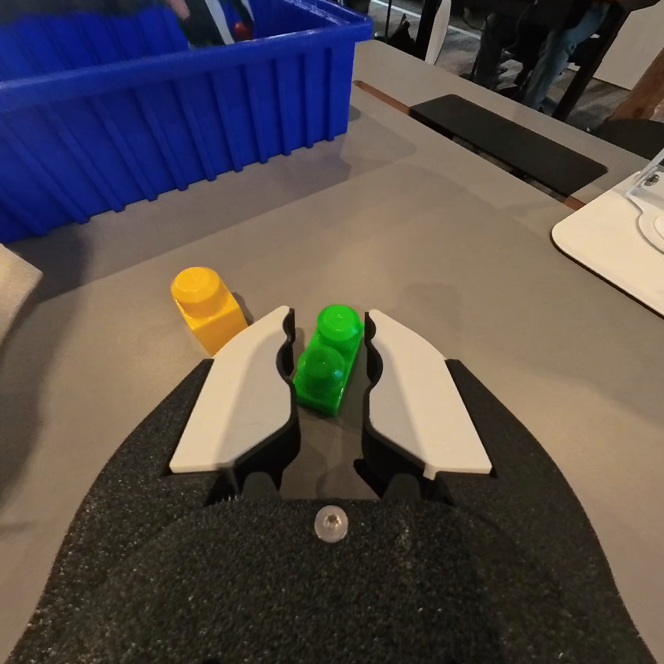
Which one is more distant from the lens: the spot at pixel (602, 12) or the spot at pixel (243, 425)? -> the spot at pixel (602, 12)
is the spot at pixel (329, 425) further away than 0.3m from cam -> no
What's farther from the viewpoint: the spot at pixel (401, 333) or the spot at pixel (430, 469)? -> the spot at pixel (401, 333)
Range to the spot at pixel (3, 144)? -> 0.200m
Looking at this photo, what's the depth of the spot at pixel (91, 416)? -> 0.173m
